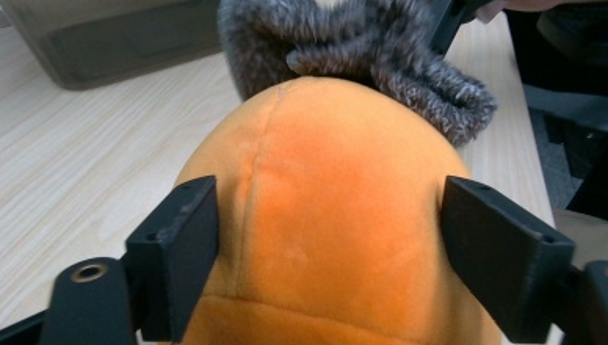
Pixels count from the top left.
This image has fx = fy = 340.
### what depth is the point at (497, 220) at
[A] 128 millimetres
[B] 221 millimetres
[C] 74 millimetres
[C] 74 millimetres

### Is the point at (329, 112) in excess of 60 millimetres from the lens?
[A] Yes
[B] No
[A] Yes

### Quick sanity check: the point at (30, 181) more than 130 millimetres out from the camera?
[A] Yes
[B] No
[A] Yes

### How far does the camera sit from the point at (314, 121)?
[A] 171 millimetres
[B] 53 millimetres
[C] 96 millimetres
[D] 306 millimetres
[C] 96 millimetres

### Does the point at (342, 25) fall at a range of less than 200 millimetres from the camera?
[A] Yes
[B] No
[A] Yes

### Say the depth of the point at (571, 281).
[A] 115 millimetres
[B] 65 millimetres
[B] 65 millimetres

